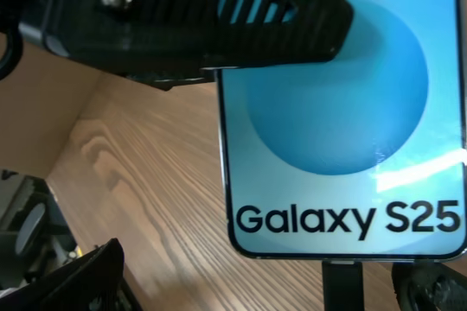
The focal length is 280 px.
What lateral offset do the fingertips have to make up to be aligned with the phone? -> Approximately 25 millimetres right.
